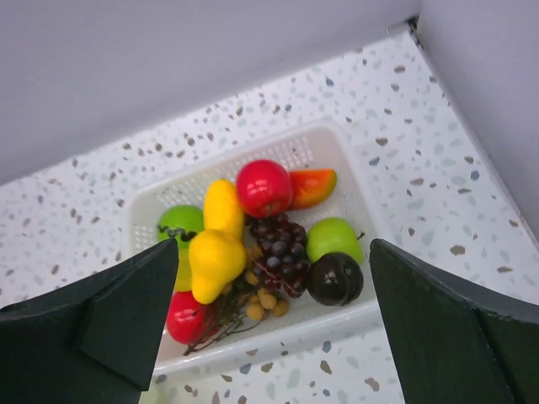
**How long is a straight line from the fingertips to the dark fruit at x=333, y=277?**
About 23.4 cm straight-line.

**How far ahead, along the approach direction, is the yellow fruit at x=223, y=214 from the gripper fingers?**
That'd be 20.6 cm.

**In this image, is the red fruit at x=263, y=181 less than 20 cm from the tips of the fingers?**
no

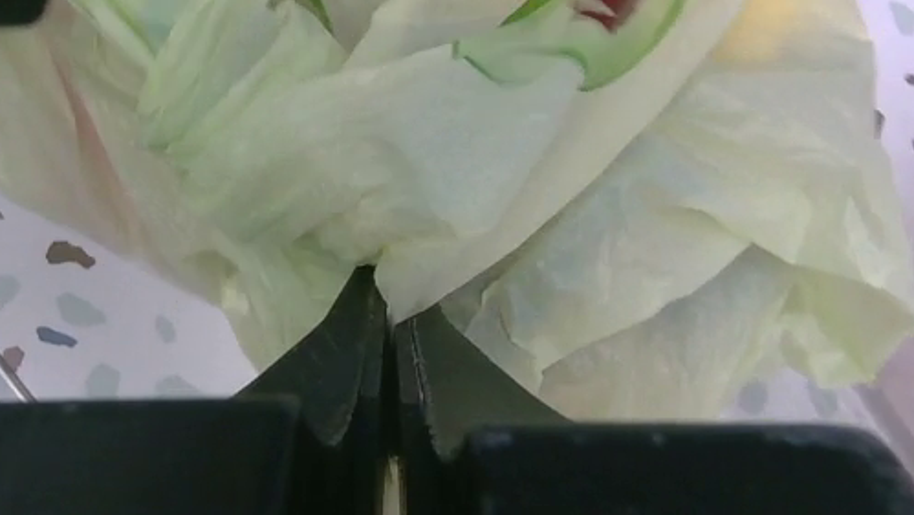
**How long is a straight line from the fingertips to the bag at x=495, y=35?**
About 5.4 cm straight-line.

